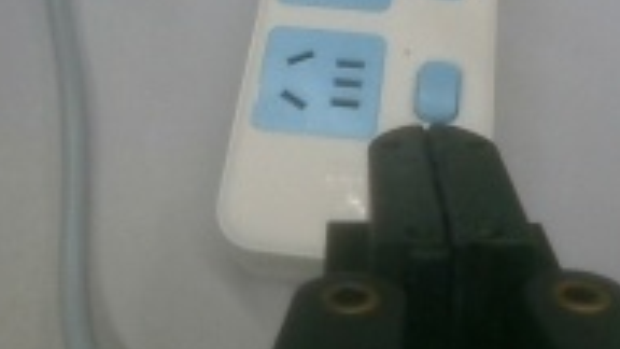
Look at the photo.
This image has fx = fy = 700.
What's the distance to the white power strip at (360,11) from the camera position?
20.4 centimetres.
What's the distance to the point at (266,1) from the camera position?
20.8 centimetres.
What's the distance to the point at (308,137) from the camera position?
19.0 centimetres.
